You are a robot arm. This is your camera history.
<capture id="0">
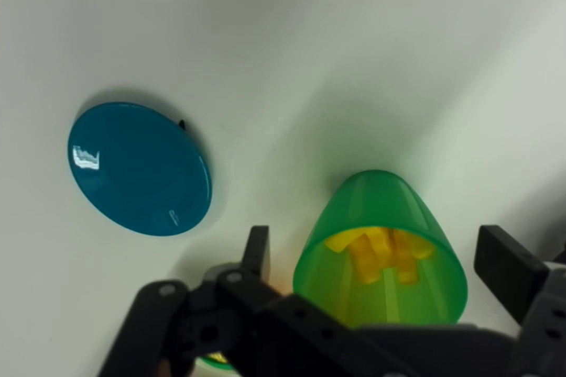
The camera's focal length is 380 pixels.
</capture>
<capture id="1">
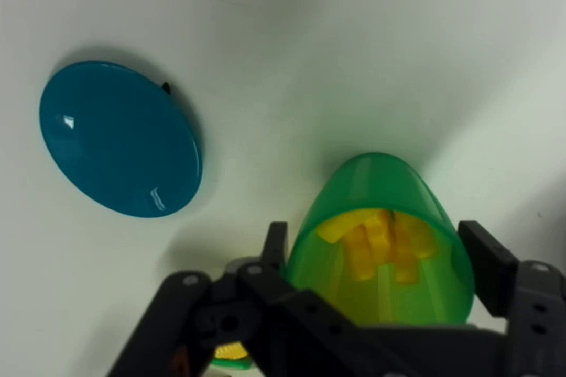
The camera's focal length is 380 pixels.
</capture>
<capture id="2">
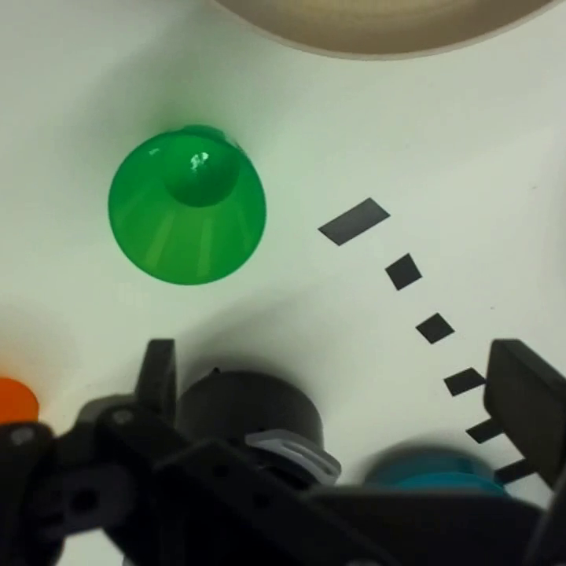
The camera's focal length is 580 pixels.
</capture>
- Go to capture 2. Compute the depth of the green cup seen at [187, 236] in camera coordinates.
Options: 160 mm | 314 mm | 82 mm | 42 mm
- 314 mm
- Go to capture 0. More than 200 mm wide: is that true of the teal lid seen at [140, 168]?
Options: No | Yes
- No
